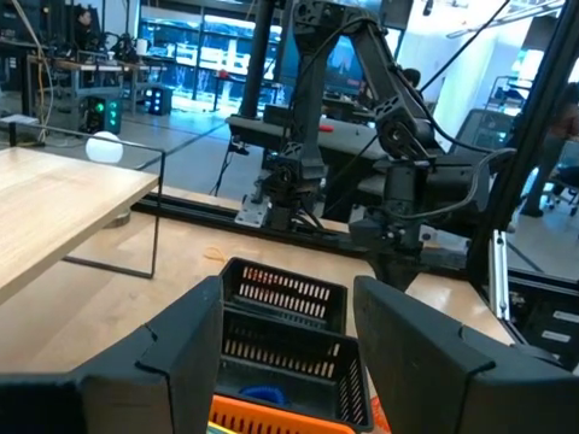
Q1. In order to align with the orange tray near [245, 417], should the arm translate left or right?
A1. left

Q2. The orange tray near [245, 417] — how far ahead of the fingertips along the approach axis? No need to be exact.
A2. about 5 in

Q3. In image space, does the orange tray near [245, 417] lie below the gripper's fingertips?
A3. yes

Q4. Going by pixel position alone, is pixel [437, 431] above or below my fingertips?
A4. below

